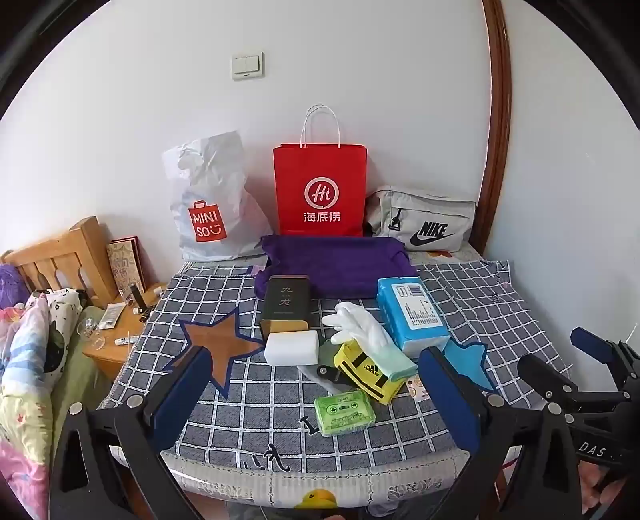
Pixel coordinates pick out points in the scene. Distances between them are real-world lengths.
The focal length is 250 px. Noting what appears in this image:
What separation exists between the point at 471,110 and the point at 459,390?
89.2 centimetres

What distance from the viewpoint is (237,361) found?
1.234ft

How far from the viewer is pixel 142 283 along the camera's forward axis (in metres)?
0.769

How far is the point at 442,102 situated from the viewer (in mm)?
543

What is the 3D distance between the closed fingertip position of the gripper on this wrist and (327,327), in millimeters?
321

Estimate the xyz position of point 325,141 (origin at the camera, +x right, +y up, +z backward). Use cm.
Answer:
(2.6, 38.5, -62.1)

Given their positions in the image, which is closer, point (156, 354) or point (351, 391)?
point (351, 391)

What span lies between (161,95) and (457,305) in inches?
38.46

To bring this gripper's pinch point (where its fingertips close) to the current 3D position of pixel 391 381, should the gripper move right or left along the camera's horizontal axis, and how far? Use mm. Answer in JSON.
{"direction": "right", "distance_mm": 106}

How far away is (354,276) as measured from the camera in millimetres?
567

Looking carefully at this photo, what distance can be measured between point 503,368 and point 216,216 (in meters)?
0.677

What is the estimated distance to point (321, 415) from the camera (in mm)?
285

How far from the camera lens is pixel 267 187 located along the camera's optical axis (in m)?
0.687

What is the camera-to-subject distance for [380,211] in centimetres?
65.4

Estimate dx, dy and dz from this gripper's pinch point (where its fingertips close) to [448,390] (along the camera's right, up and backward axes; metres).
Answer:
(0.051, -0.009, 0.052)

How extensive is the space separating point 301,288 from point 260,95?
1.769 feet

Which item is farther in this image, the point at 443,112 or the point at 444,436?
the point at 443,112

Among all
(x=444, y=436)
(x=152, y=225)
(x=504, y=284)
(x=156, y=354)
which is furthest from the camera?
(x=152, y=225)

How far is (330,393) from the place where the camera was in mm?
336

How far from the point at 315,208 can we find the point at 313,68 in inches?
16.20

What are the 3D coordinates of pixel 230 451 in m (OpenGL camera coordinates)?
(-0.114, -0.230, -0.252)

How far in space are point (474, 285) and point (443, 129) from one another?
1.610ft

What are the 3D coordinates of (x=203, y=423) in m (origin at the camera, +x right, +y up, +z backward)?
(-0.163, -0.209, -0.282)

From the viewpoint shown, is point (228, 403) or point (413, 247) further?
point (413, 247)

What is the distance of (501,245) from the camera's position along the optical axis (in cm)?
69.1

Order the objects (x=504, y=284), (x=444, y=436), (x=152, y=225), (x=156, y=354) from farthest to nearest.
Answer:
(x=152, y=225), (x=504, y=284), (x=156, y=354), (x=444, y=436)

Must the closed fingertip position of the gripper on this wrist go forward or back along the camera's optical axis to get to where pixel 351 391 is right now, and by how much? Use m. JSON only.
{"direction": "forward", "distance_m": 0.186}
